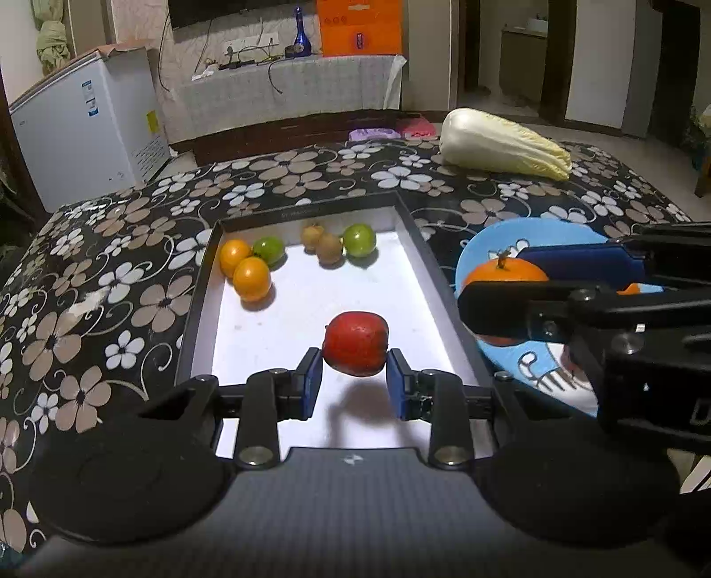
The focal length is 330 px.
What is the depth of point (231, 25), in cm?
147.4
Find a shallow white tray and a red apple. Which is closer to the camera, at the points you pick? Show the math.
Shallow white tray: at (306, 307), depth ≈ 26.2 cm
Red apple: at (355, 342), depth ≈ 14.6 cm
Depths: 14.6 < 26.2
Closer to the camera: red apple
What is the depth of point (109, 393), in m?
0.203
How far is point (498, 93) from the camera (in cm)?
292.0
